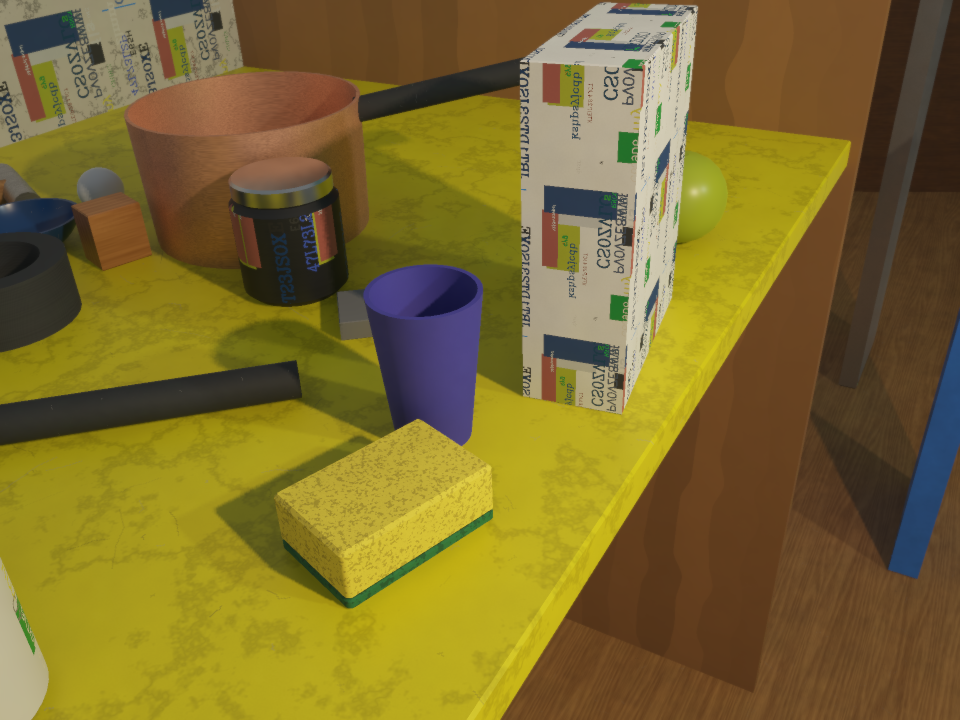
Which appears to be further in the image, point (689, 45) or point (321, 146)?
point (321, 146)

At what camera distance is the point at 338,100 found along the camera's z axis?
0.839 metres

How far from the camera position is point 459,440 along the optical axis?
528 mm

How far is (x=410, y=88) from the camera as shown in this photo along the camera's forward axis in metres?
0.765

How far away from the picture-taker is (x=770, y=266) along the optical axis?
728 mm

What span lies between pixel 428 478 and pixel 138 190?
2.031 ft

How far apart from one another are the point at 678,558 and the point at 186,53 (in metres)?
1.053

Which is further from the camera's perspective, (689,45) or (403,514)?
(689,45)

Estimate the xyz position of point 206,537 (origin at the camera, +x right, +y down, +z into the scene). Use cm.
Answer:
(-14.5, 9.4, 47.2)

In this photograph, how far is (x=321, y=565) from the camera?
43.0cm

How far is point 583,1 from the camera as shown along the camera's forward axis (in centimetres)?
105.3

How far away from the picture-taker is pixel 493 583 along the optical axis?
43.7 cm

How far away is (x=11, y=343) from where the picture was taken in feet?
2.120

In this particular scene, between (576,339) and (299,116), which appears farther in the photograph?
(299,116)

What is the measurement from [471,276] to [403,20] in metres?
0.797

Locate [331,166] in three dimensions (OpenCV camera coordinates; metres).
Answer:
(-0.124, -0.162, 0.744)

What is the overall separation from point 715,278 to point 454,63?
61.6 cm
